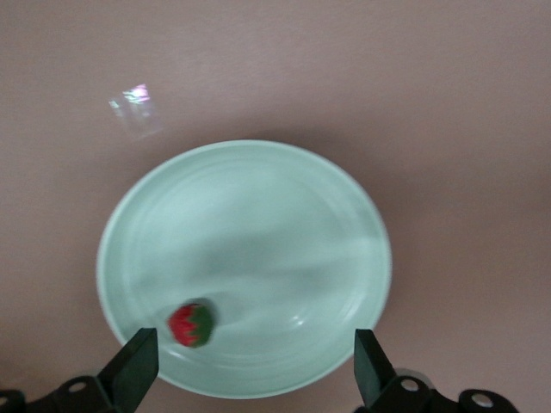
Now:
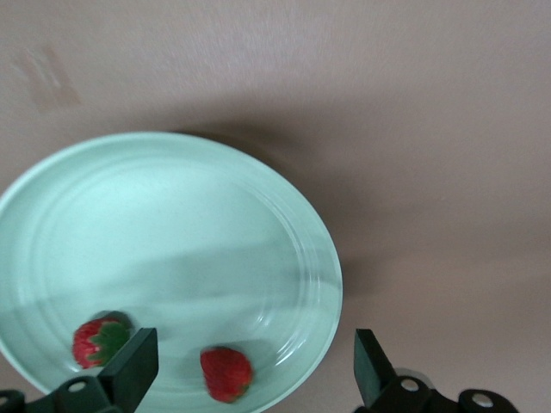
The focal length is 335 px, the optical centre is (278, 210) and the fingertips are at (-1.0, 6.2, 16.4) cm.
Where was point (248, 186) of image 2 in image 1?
[301, 176]
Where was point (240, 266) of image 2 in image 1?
[301, 243]
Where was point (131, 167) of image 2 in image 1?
[208, 173]
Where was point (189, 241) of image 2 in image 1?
[257, 229]
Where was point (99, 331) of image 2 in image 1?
[192, 313]
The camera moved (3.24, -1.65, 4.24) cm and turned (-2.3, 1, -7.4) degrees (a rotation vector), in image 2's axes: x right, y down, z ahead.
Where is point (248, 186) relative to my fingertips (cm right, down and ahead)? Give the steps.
Match in image 1: (301, 176)
Lens distortion: small
With the camera's turn undone = (301, 176) rotated by (2.3, -1, 7.4) degrees = (300, 165)
Disparity in x = 300 - 248 = 52 px
Pixels from centre = 300 - 278 = 22 px
Depth = (focal length × move right - pixels from centre × move ahead) / disparity = (335 × 3.24 - 22 × 4.24) / 52 = (1085.4 - 93.28) / 52 = 992.12 / 52 = 19.1 cm
Right of the camera = (x - centre x) × depth / focal length = (248 - 278) × 19.1 / 335 = -1.7 cm
Down from the camera = (y - centre y) × depth / focal length = (186 - 210) × 19.1 / 335 = -1.4 cm
Offset = (right, down, depth) - fingertips = (-1.7, -1.4, 19.1) - (-1.0, 6.2, 16.4) = (-0.7, -7.6, 2.7) cm
Would closing now pinch that exact spot? no
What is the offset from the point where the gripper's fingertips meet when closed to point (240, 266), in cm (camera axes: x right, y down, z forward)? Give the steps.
Match in image 1: (301, 243)
Lens distortion: small
With the camera's turn undone = (301, 243) rotated by (2.3, -1, 7.4) degrees = (292, 232)
Disparity in x = 292 - 240 = 52 px
Pixels from centre = 292 - 278 = 14 px
Depth = (focal length × move right - pixels from centre × move ahead) / disparity = (335 × 3.24 - 14 × 4.24) / 52 = (1085.4 - 59.36) / 52 = 1026.04 / 52 = 19.7 cm
Right of the camera = (x - centre x) × depth / focal length = (240 - 278) × 19.7 / 335 = -2.2 cm
Down from the camera = (y - centre y) × depth / focal length = (266 - 210) × 19.7 / 335 = 3.3 cm
Offset = (right, down, depth) - fingertips = (-2.2, 3.3, 19.7) - (-1.0, 6.2, 16.4) = (-1.2, -2.9, 3.3) cm
Would closing now pinch that exact spot? no
